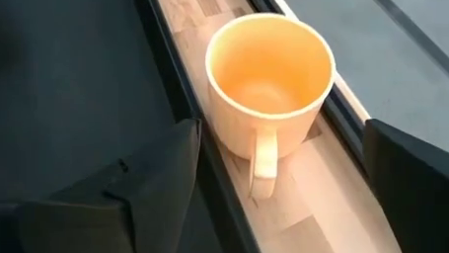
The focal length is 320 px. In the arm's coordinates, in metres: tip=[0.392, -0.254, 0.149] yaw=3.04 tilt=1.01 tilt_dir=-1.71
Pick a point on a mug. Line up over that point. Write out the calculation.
Mug: at (267, 93)
Spot straight below the gripper: (260, 236)
Error right in the image ≈ 0.006 m
Error up in the image ≈ 0.120 m
Image right, in the arm's axes = (cos(yaw), sin(yaw)) = (cos(3.04), sin(3.04)) = (-0.995, 0.101)
Image up, in the arm's axes = (-sin(yaw), cos(yaw)) = (-0.101, -0.995)
Move = error right * image right + error up * image up = 0.006 * (-0.995, 0.101) + 0.120 * (-0.101, -0.995) = (-0.018, -0.119) m
New position = tip + move = (0.392, -0.254) + (-0.018, -0.119) = (0.374, -0.373) m
Length of the move = sqrt((-0.018)^2 + (-0.119)^2) = 0.120 m
Lined up before moving (within 0.02 m)? 0.120 >= 0.02, so no
